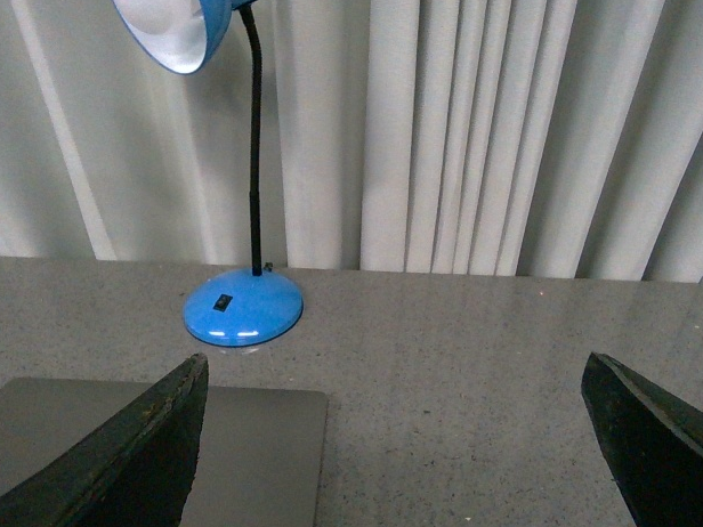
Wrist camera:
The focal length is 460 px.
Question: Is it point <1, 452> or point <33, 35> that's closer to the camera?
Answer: Point <1, 452>.

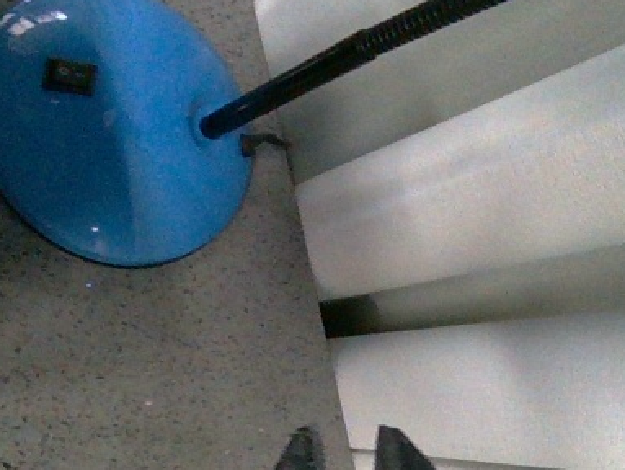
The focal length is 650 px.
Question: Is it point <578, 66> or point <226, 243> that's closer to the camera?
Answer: Point <578, 66>.

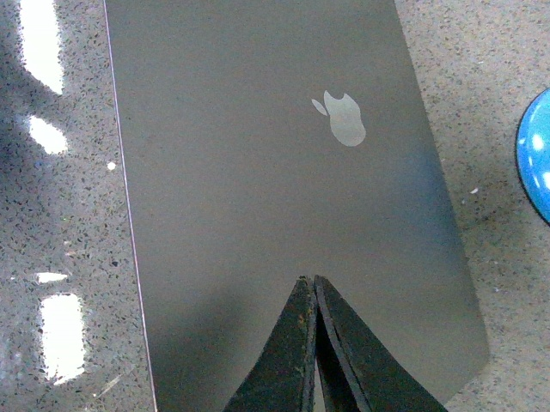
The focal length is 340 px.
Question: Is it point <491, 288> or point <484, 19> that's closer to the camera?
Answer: Point <491, 288>.

